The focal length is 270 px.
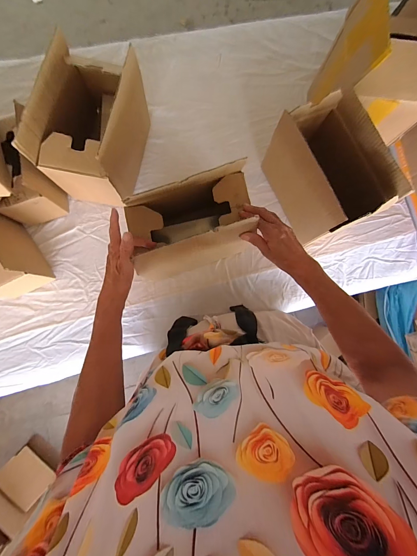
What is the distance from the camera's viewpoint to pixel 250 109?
706 millimetres

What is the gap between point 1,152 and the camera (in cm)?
50.4

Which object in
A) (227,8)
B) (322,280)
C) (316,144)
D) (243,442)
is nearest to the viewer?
(243,442)

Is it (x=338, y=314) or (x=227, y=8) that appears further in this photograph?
(x=227, y=8)

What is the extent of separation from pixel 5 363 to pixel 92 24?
1.84m

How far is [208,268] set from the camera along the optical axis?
0.67 meters

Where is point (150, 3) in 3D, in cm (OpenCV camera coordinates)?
(-33.3, -160.2, 150.2)

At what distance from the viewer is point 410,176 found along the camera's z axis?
2.252 feet

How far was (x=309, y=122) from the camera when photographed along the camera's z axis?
566 mm

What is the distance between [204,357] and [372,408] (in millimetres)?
168

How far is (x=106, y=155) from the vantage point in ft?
1.53

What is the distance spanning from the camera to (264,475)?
184 millimetres

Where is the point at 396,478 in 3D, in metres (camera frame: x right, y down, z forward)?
(0.127, 0.134, 0.183)

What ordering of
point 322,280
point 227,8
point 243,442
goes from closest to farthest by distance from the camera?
point 243,442 < point 322,280 < point 227,8

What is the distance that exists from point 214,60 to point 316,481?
90.9 cm

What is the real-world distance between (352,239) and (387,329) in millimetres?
616

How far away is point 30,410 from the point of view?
129.1 cm

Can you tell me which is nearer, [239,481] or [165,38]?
[239,481]

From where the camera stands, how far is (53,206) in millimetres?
597

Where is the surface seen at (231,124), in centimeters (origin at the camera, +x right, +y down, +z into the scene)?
(6.2, -41.2, 69.6)

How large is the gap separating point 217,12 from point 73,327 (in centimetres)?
197.5

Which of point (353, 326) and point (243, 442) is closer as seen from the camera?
point (243, 442)

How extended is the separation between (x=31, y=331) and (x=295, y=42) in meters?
1.04
